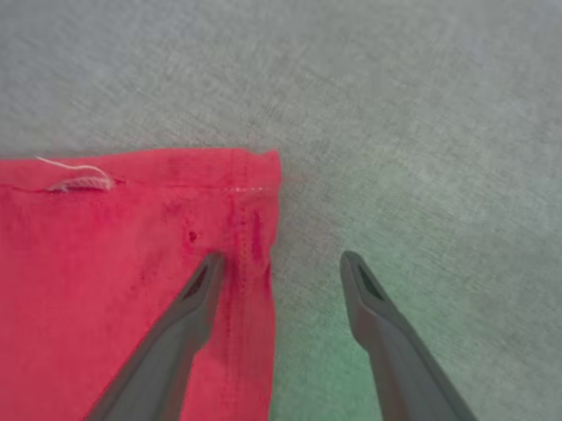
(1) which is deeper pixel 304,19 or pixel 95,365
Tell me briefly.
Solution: Pixel 304,19 is more distant.
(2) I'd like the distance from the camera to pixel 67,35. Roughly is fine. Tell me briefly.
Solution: 13 centimeters from the camera.
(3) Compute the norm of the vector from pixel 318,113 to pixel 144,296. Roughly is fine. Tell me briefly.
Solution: The distance is about 11 centimeters.
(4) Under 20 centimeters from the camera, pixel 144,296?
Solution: Yes
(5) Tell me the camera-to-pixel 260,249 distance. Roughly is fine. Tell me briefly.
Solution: It's about 12 centimeters away.
